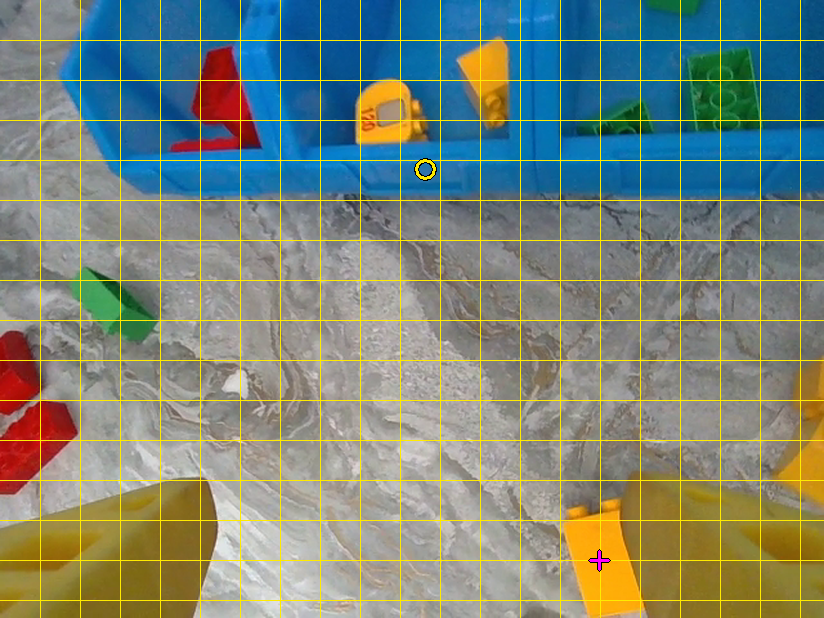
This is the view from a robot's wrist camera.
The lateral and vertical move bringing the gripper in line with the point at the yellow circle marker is 0.007m right and 0.021m up.
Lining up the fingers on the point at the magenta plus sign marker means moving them 0.078m right and 0.115m down.
